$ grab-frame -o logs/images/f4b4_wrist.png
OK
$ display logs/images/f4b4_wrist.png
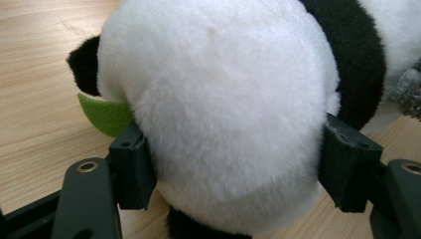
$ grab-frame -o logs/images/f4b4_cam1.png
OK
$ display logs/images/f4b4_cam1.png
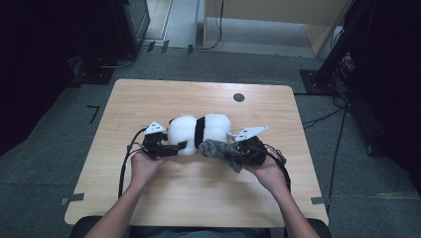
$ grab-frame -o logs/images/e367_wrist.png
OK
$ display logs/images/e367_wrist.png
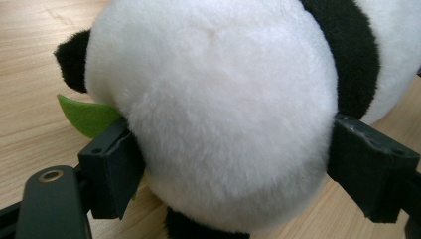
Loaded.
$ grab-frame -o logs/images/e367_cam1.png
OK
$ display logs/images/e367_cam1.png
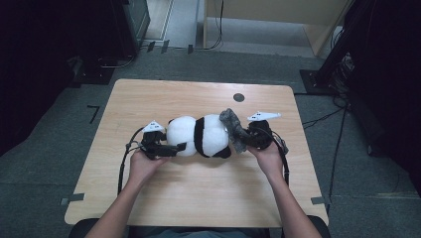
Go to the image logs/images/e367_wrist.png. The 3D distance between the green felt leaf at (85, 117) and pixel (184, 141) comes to 6.3 cm.
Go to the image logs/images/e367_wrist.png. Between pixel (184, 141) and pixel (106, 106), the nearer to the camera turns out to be pixel (184, 141).
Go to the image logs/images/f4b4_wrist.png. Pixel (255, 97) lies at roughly 6.7 cm from the camera.
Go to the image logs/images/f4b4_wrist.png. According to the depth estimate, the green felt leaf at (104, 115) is 10.0 cm from the camera.
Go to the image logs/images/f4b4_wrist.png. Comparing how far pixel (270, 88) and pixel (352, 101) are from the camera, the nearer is pixel (270, 88).
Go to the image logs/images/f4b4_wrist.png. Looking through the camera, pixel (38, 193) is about 12.0 cm away.
